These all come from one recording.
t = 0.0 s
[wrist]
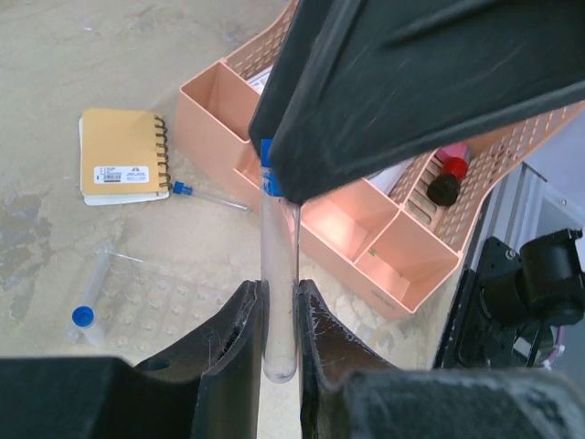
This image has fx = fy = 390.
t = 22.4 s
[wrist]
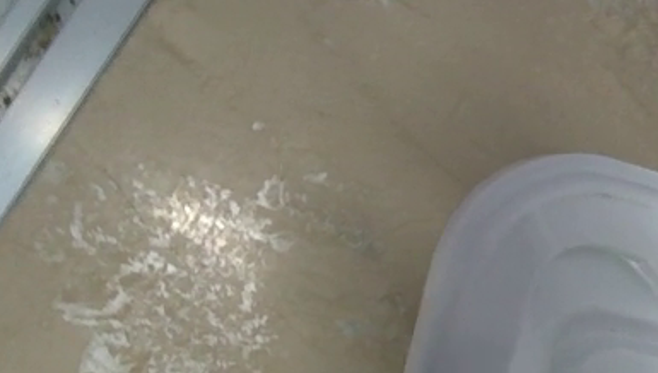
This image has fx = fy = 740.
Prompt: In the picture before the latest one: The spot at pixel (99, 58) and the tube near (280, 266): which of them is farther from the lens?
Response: spot at pixel (99, 58)

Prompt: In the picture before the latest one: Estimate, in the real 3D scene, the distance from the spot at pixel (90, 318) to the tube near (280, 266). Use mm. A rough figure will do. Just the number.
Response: 208

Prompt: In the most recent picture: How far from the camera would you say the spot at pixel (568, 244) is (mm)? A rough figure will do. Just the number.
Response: 156

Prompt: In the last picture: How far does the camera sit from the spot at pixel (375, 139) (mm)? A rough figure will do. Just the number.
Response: 309

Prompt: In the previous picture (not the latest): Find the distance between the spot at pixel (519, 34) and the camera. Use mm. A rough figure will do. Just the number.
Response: 71

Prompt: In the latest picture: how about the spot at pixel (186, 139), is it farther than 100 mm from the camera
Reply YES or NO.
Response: YES

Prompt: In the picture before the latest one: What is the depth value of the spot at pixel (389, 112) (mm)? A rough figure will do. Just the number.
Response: 78

